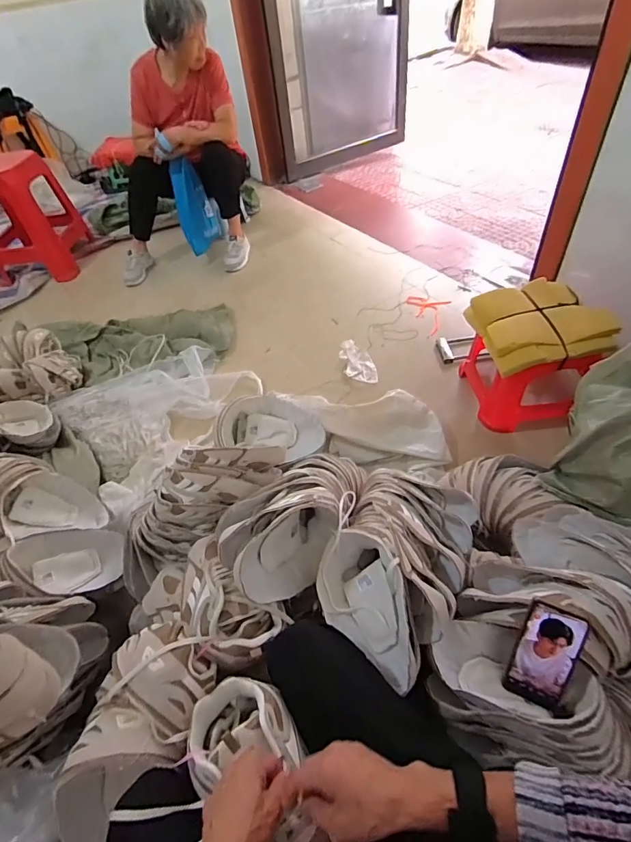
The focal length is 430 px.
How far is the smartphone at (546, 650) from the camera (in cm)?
62.0
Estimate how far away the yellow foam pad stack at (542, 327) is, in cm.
111.7
